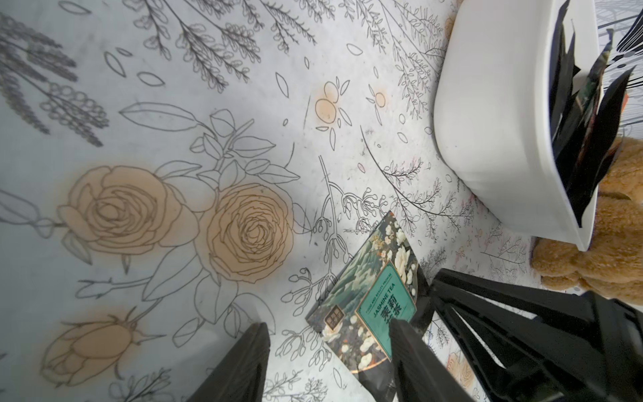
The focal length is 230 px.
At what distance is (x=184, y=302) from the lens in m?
0.08

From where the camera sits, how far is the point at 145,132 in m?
0.08

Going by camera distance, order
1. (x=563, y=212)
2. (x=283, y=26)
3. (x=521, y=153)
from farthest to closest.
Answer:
(x=563, y=212) → (x=521, y=153) → (x=283, y=26)

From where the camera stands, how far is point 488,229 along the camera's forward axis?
0.790 feet

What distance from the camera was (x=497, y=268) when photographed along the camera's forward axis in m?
0.26

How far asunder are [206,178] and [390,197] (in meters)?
0.11

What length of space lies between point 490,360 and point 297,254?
5.68 inches

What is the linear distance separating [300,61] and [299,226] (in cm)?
7.3

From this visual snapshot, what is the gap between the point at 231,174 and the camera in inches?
3.59

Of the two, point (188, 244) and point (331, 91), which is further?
point (331, 91)

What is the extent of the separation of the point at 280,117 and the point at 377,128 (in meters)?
0.06

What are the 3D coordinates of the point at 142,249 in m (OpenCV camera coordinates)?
(-0.059, 0.015, 0.076)

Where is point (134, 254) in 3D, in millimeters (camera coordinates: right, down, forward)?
(-61, 16, 75)

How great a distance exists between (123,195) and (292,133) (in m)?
0.07

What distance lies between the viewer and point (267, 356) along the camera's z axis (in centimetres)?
9.8

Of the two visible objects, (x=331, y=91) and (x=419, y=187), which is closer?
(x=331, y=91)

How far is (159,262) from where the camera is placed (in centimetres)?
7.9

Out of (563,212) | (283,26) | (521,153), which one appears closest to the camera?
(283,26)

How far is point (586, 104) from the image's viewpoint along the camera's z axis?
155mm

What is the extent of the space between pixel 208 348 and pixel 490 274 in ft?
0.94

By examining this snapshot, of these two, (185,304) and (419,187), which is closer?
(185,304)

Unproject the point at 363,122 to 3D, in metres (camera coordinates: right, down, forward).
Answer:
(0.025, -0.042, 0.131)

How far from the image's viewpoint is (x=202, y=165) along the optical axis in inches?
3.37
